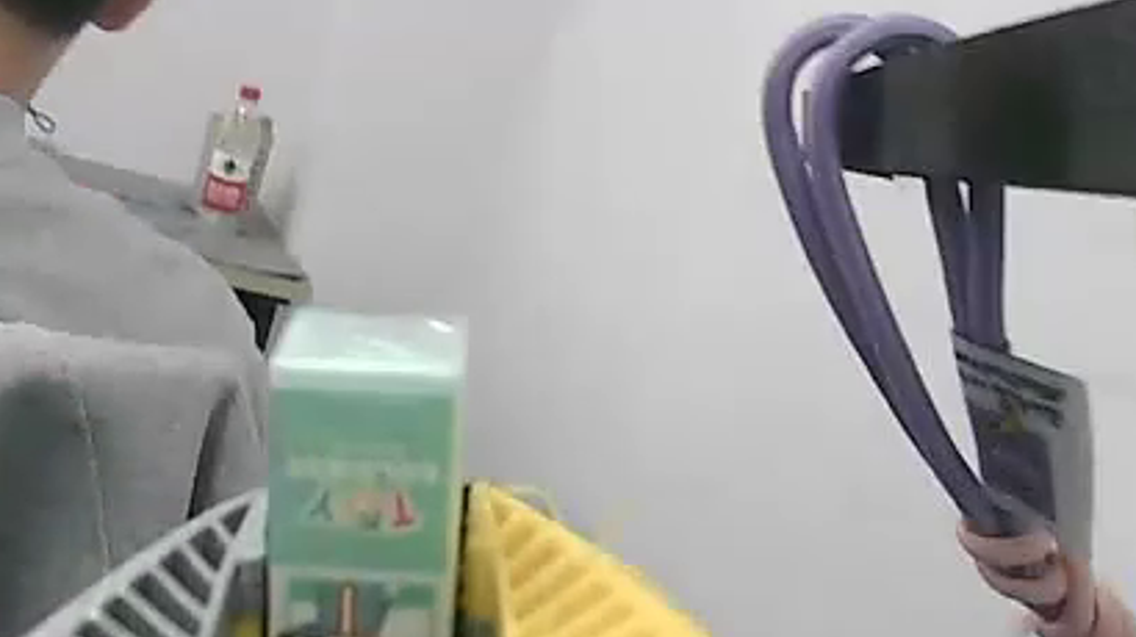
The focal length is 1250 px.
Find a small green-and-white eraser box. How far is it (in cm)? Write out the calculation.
Location: (364, 405)
Edge pixels: (270, 591), (456, 597)
Span in the image = √((456 - 270)² + (597 - 591)²) = 186 px
Actual span ≈ 1.7 cm
Depth = focal length · actual span / span in the image = 1250 · 1.7 / 186 = 11.4 cm
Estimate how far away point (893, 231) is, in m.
1.080
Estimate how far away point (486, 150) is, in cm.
189.1
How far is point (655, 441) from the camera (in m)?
1.344
